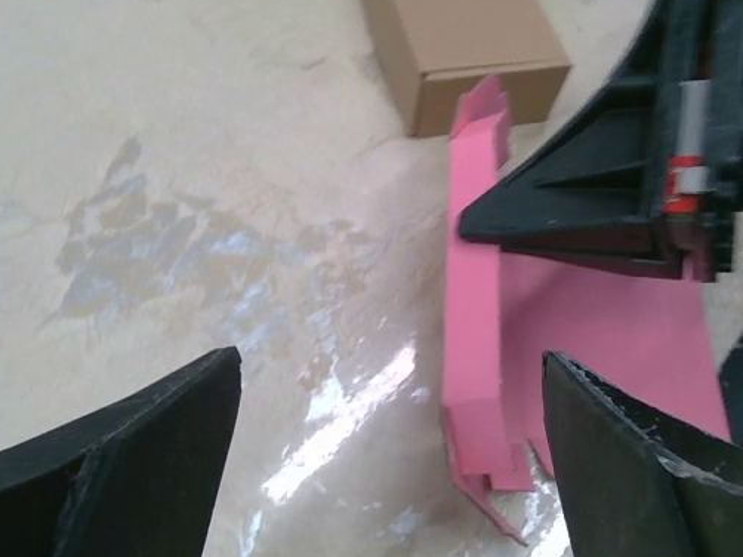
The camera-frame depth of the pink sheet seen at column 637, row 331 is 318mm.
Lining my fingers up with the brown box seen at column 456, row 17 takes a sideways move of 31mm to the right.
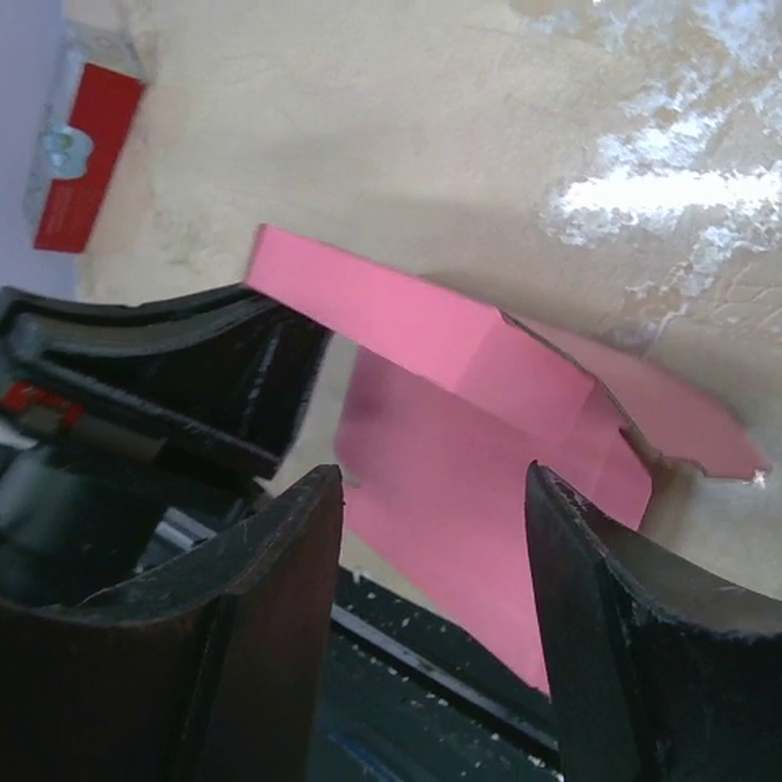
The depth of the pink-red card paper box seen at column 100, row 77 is 432mm.
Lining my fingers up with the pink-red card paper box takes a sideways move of 229mm to the left.
